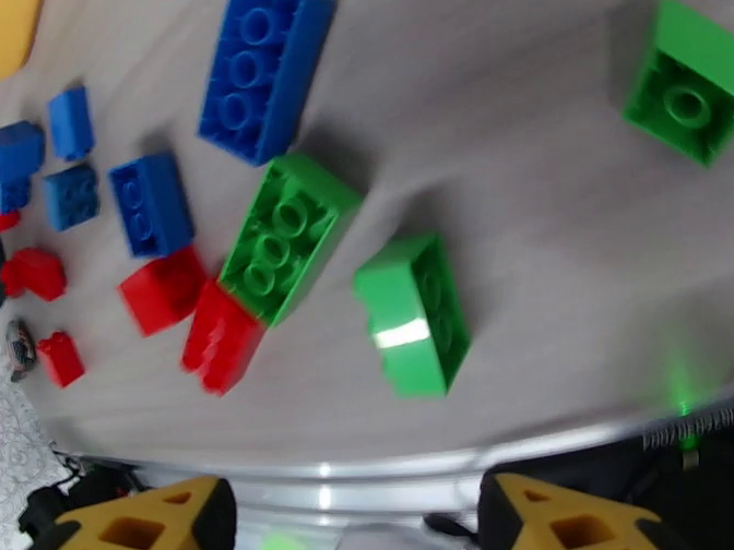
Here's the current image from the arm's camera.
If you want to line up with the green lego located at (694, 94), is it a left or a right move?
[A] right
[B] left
A
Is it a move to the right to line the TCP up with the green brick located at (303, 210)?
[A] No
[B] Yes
A
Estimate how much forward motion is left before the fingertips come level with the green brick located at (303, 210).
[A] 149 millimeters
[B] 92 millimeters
B
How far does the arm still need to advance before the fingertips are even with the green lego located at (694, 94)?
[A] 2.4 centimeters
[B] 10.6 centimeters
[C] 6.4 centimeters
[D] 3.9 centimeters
D
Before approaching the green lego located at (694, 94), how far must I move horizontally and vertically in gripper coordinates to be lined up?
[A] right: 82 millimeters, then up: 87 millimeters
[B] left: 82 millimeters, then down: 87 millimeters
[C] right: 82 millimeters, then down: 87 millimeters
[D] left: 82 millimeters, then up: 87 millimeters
A
